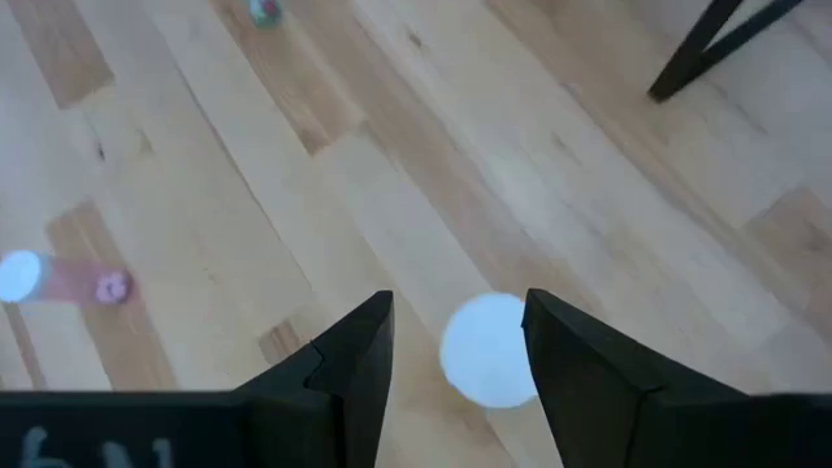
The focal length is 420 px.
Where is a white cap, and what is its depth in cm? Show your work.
Position in the image: (21, 265)
Endpoints: (22, 251), (22, 300)
Size in pixels = 300 - 251 = 49 px
True size: about 2.5 cm
Distance from the camera = focal length * true size / size in pixels = 420 * 2.5 / 49 = 21.4 cm
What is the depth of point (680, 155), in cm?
24.2
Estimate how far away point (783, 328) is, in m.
0.21
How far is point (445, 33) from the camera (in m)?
0.28
